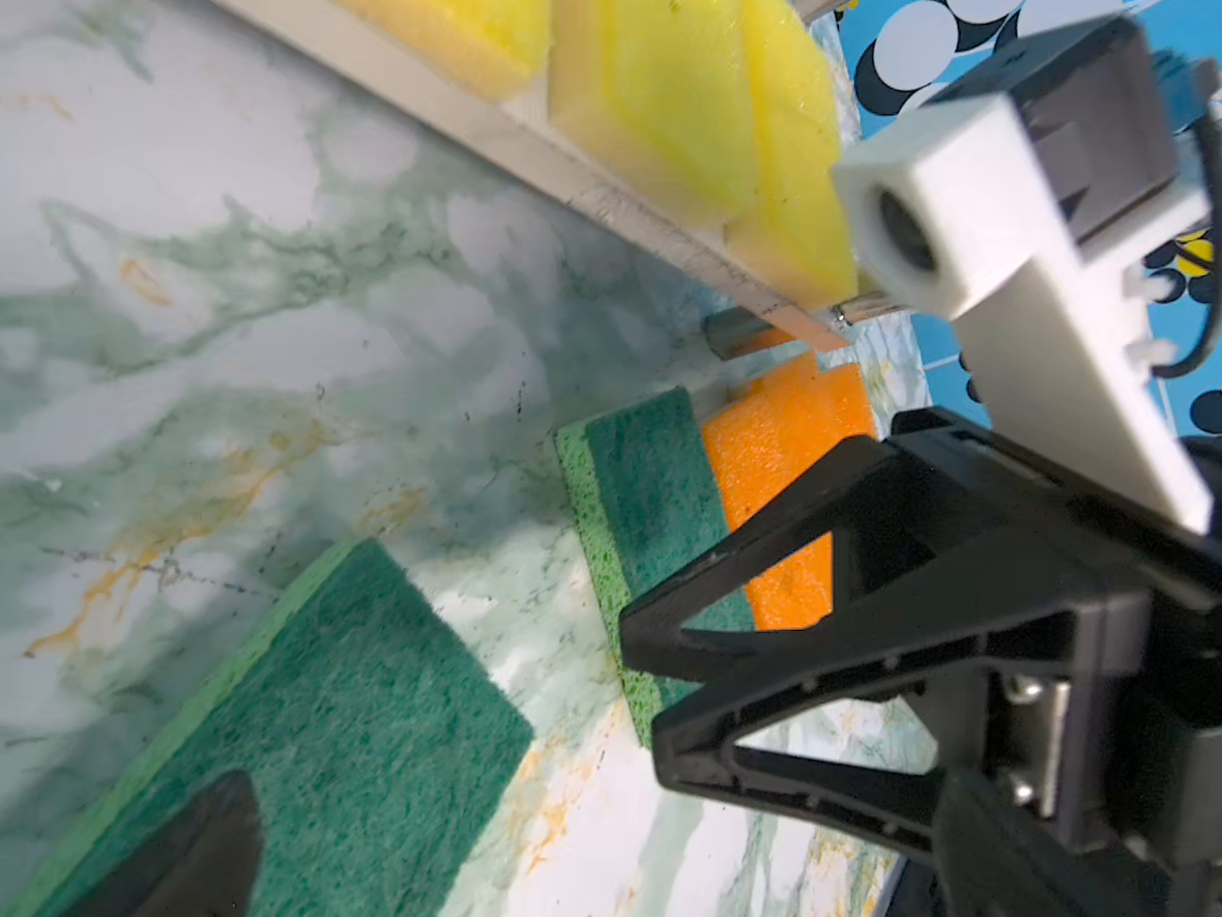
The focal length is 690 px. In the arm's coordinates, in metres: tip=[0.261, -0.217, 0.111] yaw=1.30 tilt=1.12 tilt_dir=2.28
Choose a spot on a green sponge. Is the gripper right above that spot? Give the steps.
Green sponge: pixel (354, 708)
Going straight down, the gripper lands at: (286, 775)
Error right in the picture ≈ 0.013 m
Error up in the picture ≈ 0.012 m
Picture right, in the arm's axes = (cos(yaw), sin(yaw)) = (cos(1.30), sin(1.30)) = (0.267, 0.964)
Picture up, in the arm's axes = (-sin(yaw), cos(yaw)) = (-0.964, 0.267)
Move = error right × picture right + error up × picture up = 0.013 × (0.267, 0.964) + 0.012 × (-0.964, 0.267) = (-0.008, 0.016) m
New position = tip + move = (0.261, -0.217) + (-0.008, 0.016) = (0.253, -0.201) m
Length of the move = √((-0.008)² + 0.016²) = 0.018 m
Lined up (within 0.02 m)? 0.018 < 0.02, so yes
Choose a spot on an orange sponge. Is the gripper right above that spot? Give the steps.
Orange sponge: pixel (803, 410)
Going straight down, the gripper lands at: (286, 775)
Error right in the picture ≈ 0.260 m
Error up in the picture ≈ 0.149 m
Picture right, in the arm's axes = (cos(yaw), sin(yaw)) = (cos(1.30), sin(1.30)) = (0.267, 0.964)
Picture up, in the arm's axes = (-sin(yaw), cos(yaw)) = (-0.964, 0.267)
Move = error right × picture right + error up × picture up = 0.260 × (0.267, 0.964) + 0.149 × (-0.964, 0.267) = (-0.074, 0.290) m
New position = tip + move = (0.261, -0.217) + (-0.074, 0.290) = (0.187, 0.073) m
Length of the move = √((-0.074)² + 0.290²) = 0.299 m
Lined up (within 0.02 m)? 0.299 ≥ 0.02, so no
